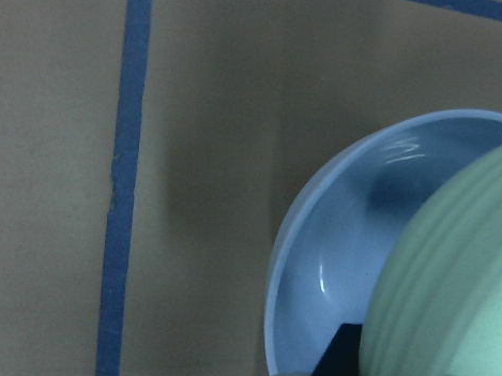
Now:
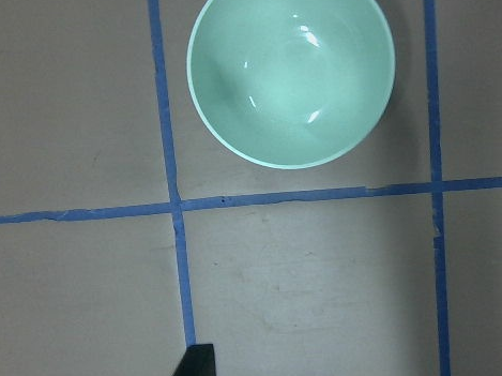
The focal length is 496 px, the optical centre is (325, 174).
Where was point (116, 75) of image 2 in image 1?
[17, 201]
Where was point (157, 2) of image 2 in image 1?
[149, 70]
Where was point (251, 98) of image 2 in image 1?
[307, 290]
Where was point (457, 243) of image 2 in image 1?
out of view
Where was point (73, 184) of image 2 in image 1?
out of view
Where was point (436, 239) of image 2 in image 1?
out of view
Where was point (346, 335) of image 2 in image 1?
out of view
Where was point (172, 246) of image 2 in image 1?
out of view
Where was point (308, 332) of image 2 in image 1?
out of view
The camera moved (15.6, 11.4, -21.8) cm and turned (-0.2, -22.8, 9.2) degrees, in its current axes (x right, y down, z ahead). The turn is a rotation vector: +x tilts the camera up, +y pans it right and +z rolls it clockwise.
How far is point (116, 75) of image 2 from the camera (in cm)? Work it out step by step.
Match in image 1: (17, 201)
Lens distortion: small
With the camera's turn undone = (17, 201) rotated by (0.2, 22.8, -9.2) degrees = (252, 223)
Disparity in y = 223 - 75 = 148 px
Pixels from centre = 223 - 174 = 49 px
Depth = (focal length * move down - pixels from centre * move ahead) / disparity = (496 * 11.4 - 49 * (-21.8)) / 148 = (5654.4 - (-1068.2)) / 148 = 6722.6 / 148 = 45.4 cm
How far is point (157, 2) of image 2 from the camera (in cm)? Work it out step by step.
Match in image 1: (149, 70)
Lens distortion: small
With the camera's turn undone = (149, 70) rotated by (0.2, 22.8, -9.2) degrees = (339, 87)
Disparity in x = 339 - 157 = 182 px
Pixels from centre = 339 - 325 = 14 px
Depth = (focal length * move right - pixels from centre * move ahead) / disparity = (496 * 15.6 - 14 * (-21.8)) / 182 = (7737.6 - (-305.2)) / 182 = 8042.8 / 182 = 44.2 cm
